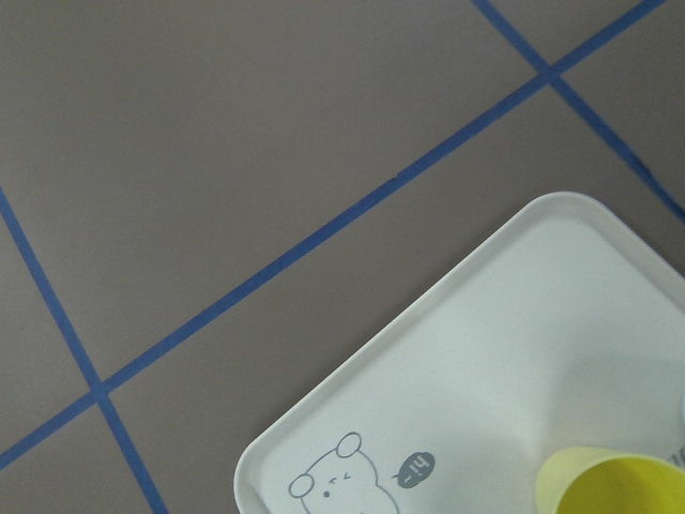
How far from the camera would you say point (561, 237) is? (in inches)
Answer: 12.4in.
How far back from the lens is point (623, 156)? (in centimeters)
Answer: 31.9cm.
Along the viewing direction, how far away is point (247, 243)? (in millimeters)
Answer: 352mm.
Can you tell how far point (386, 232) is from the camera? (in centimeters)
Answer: 33.7cm.
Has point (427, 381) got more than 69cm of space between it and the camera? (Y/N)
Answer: N.
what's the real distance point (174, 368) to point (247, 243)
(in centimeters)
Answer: 10.0cm.
